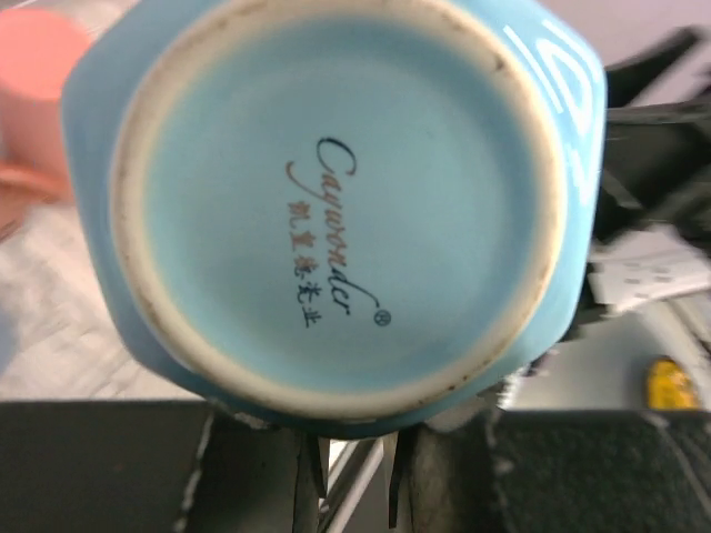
Please give distance of pixel column 8, row 122 from pixel column 620, row 152. Report lengths in cm. A rough figure will do.
35

Say the depth of pixel column 590, row 465. Report lengths in cm. A rough figure will do.
3

What's the range from the camera to pixel column 551, row 361, in cm? A rough figure will do.
62

What distance separates pixel column 629, row 209 from the camera, in cm? A rough figure will do.
19

How much is the distance from pixel column 169, row 392 to pixel column 590, row 465, in cm? A rough figure will do.
40

How far is pixel column 8, row 122 from where the picture was taken, in cm? A rough figure will do.
27

